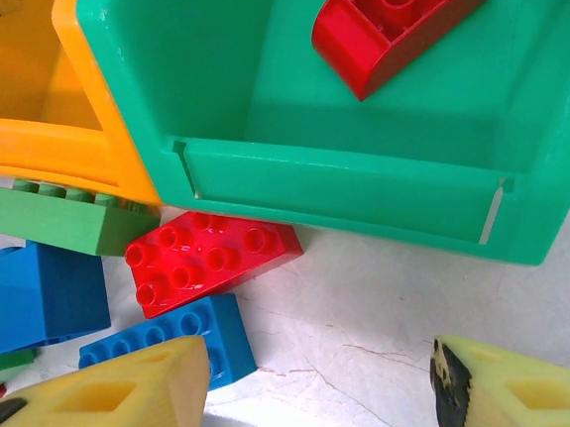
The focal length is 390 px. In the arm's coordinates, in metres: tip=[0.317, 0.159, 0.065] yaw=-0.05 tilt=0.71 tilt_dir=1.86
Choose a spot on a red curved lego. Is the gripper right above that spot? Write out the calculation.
Red curved lego: pixel (397, 19)
Spot straight below the gripper: (358, 332)
Gap right in the picture ≈ 0.022 m
Gap up in the picture ≈ 0.105 m
Picture right, in the arm's axes = (cos(yaw), sin(yaw)) = (cos(-0.05), sin(-0.05)) = (0.999, -0.050)
Picture up, in the arm's axes = (-sin(yaw), cos(yaw)) = (0.050, 0.999)
Move = gap right × picture right + gap up × picture up = 0.022 × (0.999, -0.050) + 0.105 × (0.050, 0.999) = (0.027, 0.104) m
Goal = tip + move = (0.317, 0.159) + (0.027, 0.104) = (0.344, 0.263) m
Distance to move = √(0.027² + 0.104²) = 0.107 m
Lined up (within 0.02 m)? 0.107 ≥ 0.02, so no
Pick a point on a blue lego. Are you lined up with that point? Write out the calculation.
Blue lego: pixel (229, 338)
Spot straight below the gripper: (358, 332)
Gap right in the picture ≈ -0.046 m
Gap up in the picture ≈ -0.002 m
Picture right, in the arm's axes = (cos(yaw), sin(yaw)) = (cos(-0.05), sin(-0.05)) = (0.999, -0.050)
Picture up, in the arm's axes = (-sin(yaw), cos(yaw)) = (0.050, 0.999)
Move = gap right × picture right + gap up × picture up = -0.046 × (0.999, -0.050) + (-0.002) × (0.050, 0.999) = (-0.046, 0.000) m
Goal = tip + move = (0.317, 0.159) + (-0.046, 0.000) = (0.271, 0.159) m
Distance to move = √((-0.046)² + 0.000²) = 0.046 m
Lined up (within 0.02 m)? 0.046 ≥ 0.02, so no
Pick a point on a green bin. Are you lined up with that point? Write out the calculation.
Green bin: pixel (328, 177)
Spot straight below the gripper: (358, 332)
Gap right in the picture ≈ 0.001 m
Gap up in the picture ≈ 0.046 m
Picture right, in the arm's axes = (cos(yaw), sin(yaw)) = (cos(-0.05), sin(-0.05)) = (0.999, -0.050)
Picture up, in the arm's axes = (-sin(yaw), cos(yaw)) = (0.050, 0.999)
Move = gap right × picture right + gap up × picture up = 0.001 × (0.999, -0.050) + 0.046 × (0.050, 0.999) = (0.003, 0.046) m
Goal = tip + move = (0.317, 0.159) + (0.003, 0.046) = (0.320, 0.205) m
Distance to move = √(0.003² + 0.046²) = 0.046 m
Lined up (within 0.02 m)? 0.046 ≥ 0.02, so no
